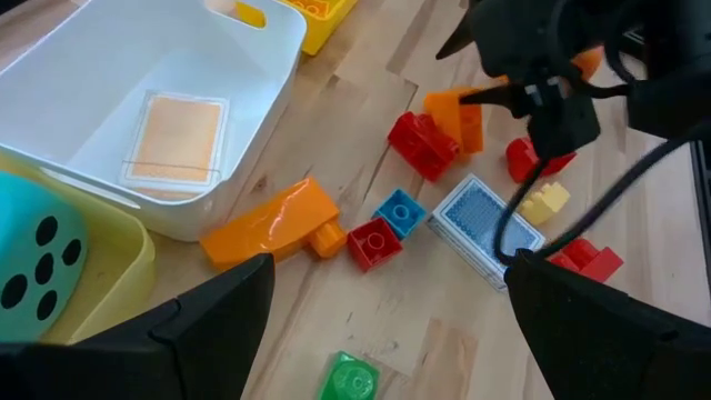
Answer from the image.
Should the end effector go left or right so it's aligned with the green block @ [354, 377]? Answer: Left.
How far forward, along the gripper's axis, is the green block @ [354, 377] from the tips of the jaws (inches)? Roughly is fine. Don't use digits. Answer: Three inches.
